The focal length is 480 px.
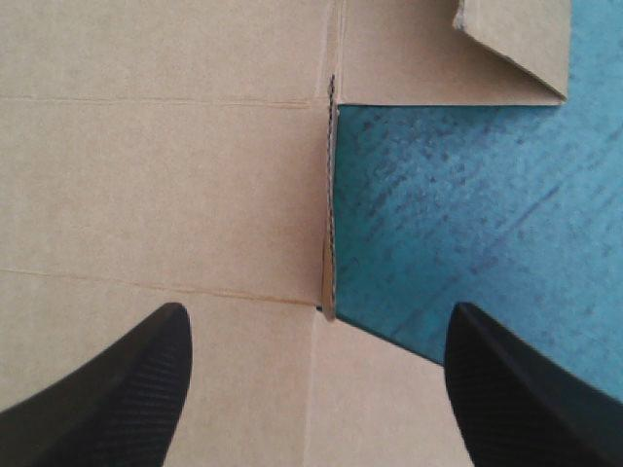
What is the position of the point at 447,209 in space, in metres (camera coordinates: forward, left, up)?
(0.226, -0.064, 0.001)

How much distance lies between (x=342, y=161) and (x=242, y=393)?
126 millimetres

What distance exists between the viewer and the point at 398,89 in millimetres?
233

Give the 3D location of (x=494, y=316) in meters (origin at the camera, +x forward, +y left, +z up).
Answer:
(0.219, -0.083, -0.048)

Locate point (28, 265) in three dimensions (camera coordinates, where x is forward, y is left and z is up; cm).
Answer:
(27.4, 15.9, -3.1)

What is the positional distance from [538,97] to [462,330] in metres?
0.15

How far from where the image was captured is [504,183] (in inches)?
8.69

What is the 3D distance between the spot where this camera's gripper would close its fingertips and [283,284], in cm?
11.9

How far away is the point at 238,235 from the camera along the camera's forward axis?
0.810ft

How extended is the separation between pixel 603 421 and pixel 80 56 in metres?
0.29

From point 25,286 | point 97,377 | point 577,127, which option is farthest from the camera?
point 25,286

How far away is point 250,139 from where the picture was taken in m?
0.25

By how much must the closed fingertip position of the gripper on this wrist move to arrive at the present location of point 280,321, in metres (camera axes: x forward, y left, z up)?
(0.117, 0.016, -0.023)

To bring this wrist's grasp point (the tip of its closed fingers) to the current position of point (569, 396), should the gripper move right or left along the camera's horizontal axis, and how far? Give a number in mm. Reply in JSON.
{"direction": "right", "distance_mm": 40}

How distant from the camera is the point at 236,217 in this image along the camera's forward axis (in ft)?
0.81

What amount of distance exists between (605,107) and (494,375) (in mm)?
170

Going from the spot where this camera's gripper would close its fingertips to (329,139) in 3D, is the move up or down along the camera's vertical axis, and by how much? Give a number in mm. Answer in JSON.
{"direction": "up", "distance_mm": 67}

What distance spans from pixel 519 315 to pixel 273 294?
11.5 cm

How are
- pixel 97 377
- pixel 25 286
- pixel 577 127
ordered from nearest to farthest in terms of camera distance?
pixel 97 377
pixel 577 127
pixel 25 286

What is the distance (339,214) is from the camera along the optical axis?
238 millimetres

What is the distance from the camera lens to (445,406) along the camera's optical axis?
21.9 centimetres

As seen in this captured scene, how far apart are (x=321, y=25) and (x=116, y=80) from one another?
0.12 meters

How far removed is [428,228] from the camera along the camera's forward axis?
22.7 centimetres

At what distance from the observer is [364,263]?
234 mm

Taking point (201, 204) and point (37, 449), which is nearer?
point (37, 449)

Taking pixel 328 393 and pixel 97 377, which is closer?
pixel 97 377
